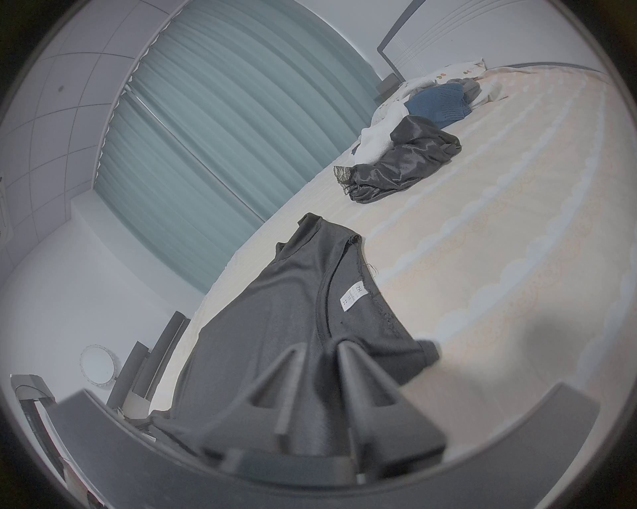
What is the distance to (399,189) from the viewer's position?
0.809 ft

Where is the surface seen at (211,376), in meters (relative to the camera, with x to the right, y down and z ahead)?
(-0.204, 0.236, 0.254)

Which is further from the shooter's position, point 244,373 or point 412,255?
point 244,373

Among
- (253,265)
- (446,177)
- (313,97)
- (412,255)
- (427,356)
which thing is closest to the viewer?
(427,356)

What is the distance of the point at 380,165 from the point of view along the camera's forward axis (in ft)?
0.887

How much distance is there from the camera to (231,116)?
112.0cm

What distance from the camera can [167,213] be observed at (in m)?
1.550

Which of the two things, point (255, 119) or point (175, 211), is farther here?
point (175, 211)

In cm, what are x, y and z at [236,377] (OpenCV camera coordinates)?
(-12.1, 18.3, 20.5)

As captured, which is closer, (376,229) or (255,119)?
(376,229)

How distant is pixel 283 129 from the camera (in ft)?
4.008

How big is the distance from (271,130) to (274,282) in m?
1.438

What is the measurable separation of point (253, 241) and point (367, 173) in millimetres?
949

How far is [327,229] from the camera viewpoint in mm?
304

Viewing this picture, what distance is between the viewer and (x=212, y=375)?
0.837 feet

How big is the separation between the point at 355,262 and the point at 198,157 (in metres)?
1.843

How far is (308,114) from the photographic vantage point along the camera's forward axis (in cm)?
116.9

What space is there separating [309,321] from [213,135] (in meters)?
1.776

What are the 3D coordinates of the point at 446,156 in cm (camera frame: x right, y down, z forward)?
(19.0, -14.5, 19.5)

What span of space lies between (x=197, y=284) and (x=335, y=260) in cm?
265.1

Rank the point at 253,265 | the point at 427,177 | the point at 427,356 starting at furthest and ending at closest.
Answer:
1. the point at 253,265
2. the point at 427,177
3. the point at 427,356

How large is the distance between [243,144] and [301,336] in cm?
163.3

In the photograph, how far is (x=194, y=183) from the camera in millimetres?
1413
